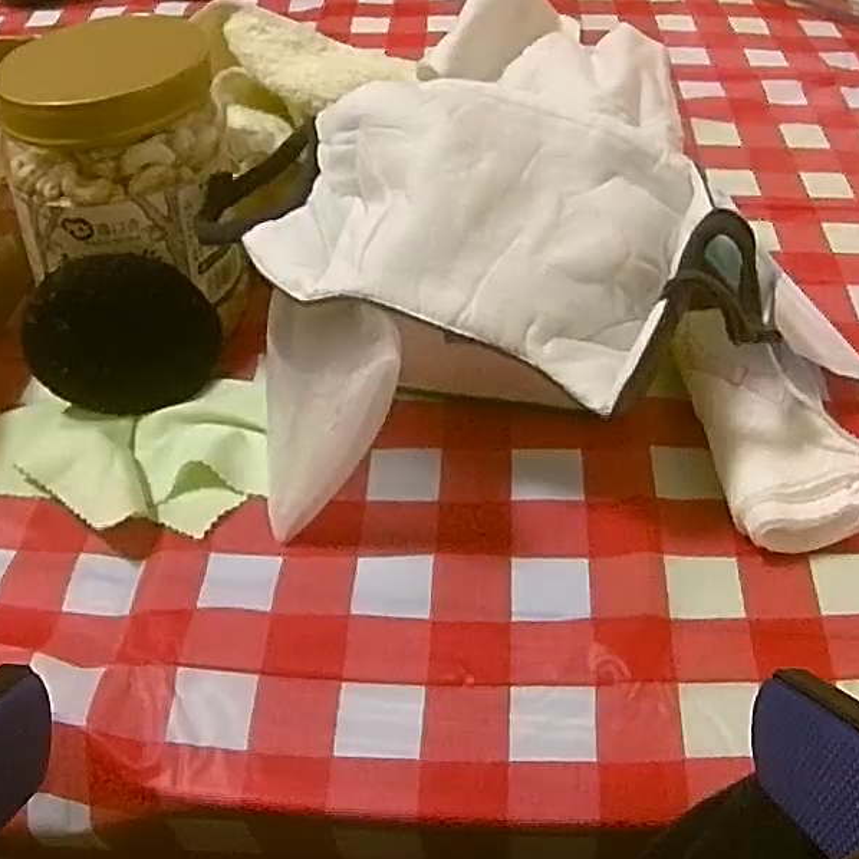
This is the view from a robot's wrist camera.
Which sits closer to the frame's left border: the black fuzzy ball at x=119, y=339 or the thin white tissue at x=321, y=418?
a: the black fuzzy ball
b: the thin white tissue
a
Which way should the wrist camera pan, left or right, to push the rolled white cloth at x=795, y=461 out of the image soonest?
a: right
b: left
b
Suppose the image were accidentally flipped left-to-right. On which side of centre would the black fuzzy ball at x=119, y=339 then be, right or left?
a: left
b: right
b
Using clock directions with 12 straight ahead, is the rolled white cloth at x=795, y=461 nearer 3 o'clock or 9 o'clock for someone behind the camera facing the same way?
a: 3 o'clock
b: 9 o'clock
a
